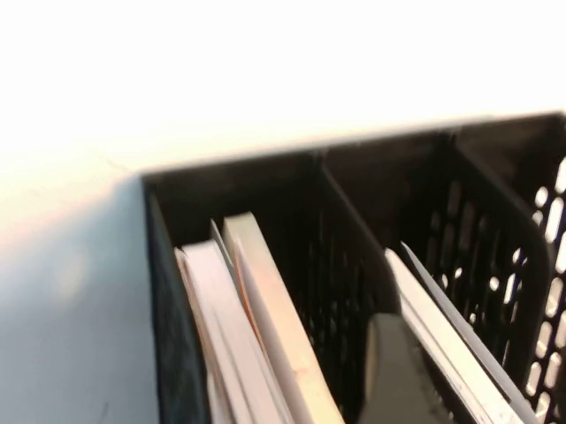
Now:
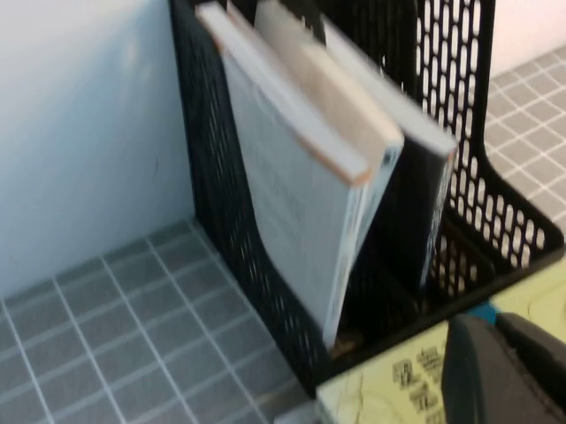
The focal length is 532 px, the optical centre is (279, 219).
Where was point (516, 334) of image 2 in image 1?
on the gripper
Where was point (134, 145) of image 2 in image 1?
[75, 383]
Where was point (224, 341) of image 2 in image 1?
out of view
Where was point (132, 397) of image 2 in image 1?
out of view
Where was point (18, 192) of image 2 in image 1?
out of view
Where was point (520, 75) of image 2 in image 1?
out of view
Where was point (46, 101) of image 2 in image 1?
out of view
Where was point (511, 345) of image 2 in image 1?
on the gripper
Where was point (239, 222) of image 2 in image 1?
out of view
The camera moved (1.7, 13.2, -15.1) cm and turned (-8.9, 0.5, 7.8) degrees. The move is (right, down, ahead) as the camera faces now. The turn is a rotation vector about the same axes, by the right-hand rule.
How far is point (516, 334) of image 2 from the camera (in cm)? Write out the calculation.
In image 1: it moves with the camera, so can't triangulate
Estimated depth ≈ 9.8 cm
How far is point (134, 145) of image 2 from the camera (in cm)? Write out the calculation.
In image 1: (75, 383)
Lens distortion: small
With the camera's turn undone = (75, 383) rotated by (8.9, -0.5, -7.8) degrees = (95, 322)
Parallax in y = 322 − 145 = 177 px
Pixels from centre = 322 − 219 = 103 px
Depth = (focal length × move down − pixels from centre × move ahead) ÷ parallax = (532 × 13.2 − 103 × (-15.1)) ÷ 177 = (7022.4 − (-1555.3)) ÷ 177 = 8577.7 ÷ 177 = 48.5 cm
